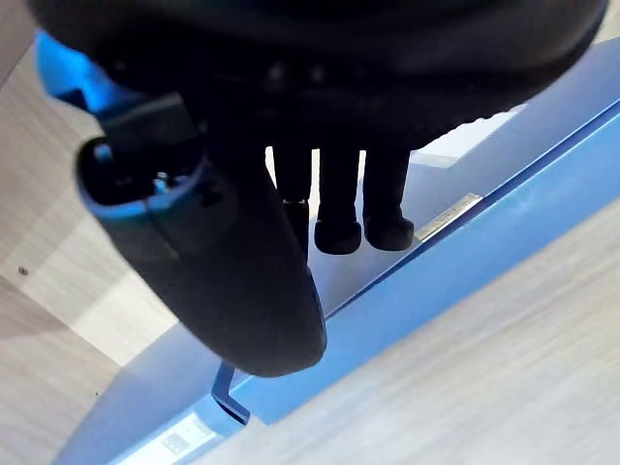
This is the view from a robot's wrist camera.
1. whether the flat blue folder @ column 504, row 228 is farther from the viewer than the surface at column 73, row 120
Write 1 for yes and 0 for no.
0
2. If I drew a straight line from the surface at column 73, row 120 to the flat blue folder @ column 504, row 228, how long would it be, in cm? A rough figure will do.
Looks like 45 centimeters.
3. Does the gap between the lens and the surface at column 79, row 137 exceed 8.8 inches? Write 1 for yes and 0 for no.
1
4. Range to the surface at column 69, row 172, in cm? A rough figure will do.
It's about 37 centimeters away.
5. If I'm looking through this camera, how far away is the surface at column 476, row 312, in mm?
Estimated at 151 millimeters.
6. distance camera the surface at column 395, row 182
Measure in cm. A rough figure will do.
Roughly 12 centimeters from the viewpoint.
